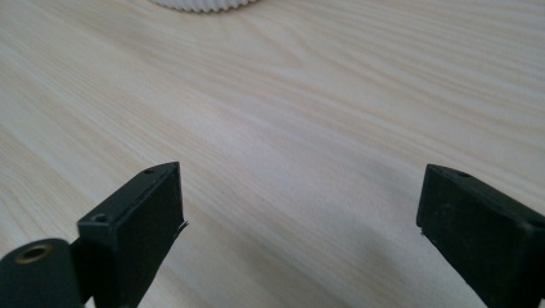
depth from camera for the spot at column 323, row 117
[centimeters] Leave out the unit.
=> 15.2
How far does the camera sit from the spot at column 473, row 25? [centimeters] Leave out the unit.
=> 18.0
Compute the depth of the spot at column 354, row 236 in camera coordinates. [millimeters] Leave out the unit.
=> 121
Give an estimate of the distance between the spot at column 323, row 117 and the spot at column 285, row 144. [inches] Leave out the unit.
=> 1.0
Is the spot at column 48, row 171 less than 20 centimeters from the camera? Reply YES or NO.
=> YES.
